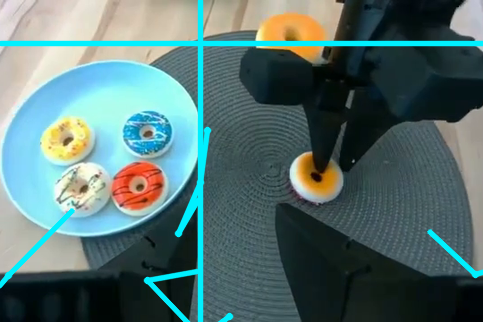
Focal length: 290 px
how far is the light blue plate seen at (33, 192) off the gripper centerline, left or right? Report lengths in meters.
left 0.171 m
